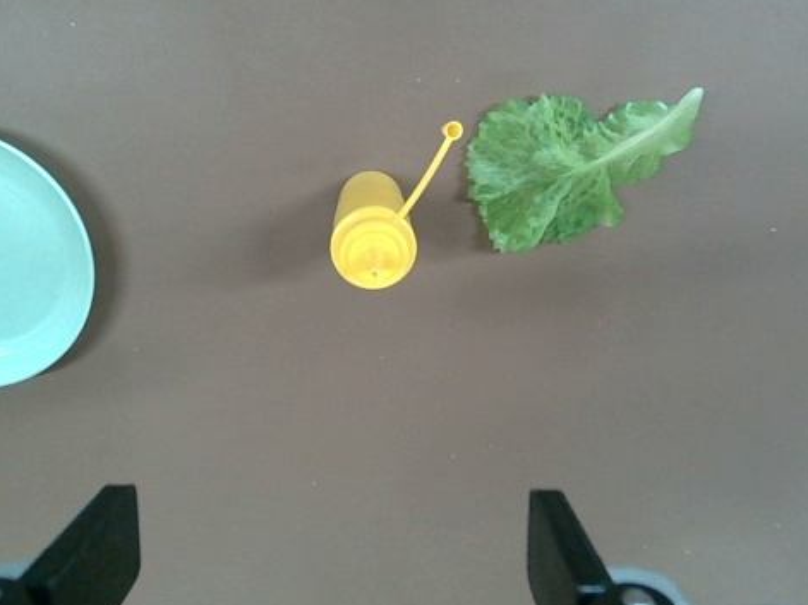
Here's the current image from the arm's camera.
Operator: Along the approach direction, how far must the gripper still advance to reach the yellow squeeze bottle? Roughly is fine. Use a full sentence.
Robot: The approach-axis offset between the TCP and the yellow squeeze bottle is 199 millimetres.
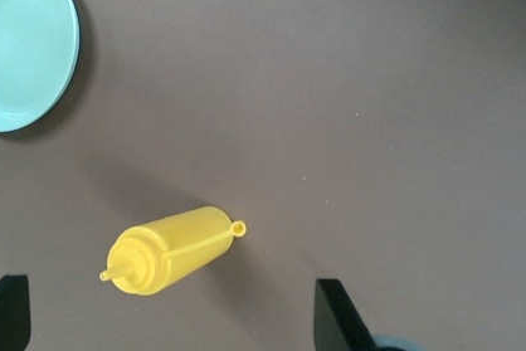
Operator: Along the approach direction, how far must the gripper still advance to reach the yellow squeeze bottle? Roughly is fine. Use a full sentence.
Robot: The approach-axis offset between the TCP and the yellow squeeze bottle is 157 millimetres.
